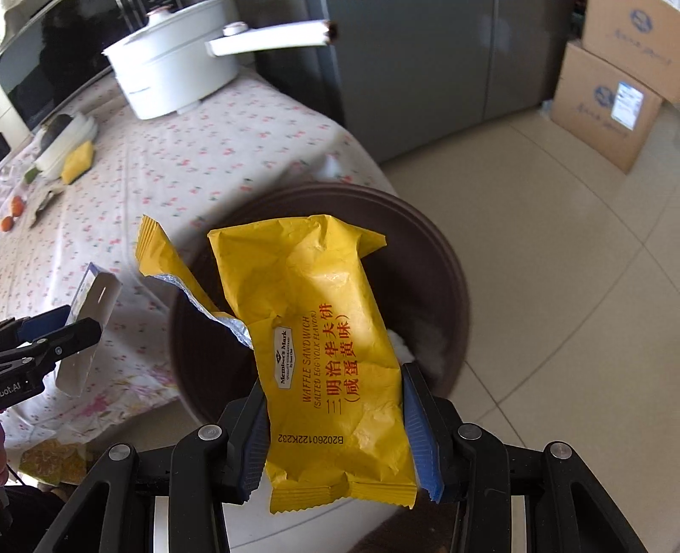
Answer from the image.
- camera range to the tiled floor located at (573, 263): 0.467 meters
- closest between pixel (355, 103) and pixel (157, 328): Pixel (157, 328)
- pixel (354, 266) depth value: 0.113 meters
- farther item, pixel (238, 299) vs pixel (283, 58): Pixel (283, 58)
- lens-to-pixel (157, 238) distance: 0.112 meters
